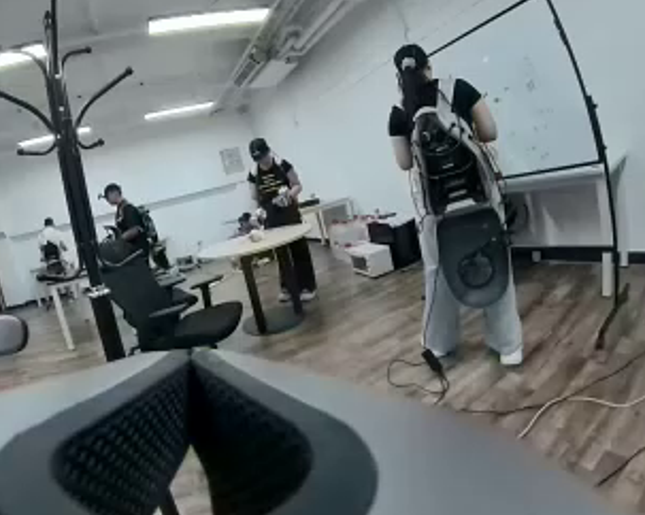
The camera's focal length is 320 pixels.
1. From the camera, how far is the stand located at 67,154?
Roughly 21.3 in
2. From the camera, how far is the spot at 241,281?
Roughly 168.8 in
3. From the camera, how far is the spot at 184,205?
Roughly 204.2 in
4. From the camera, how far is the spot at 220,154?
Roughly 207.5 in
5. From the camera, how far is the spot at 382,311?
Roughly 102.8 in
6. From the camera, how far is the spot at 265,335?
Roughly 101.0 in
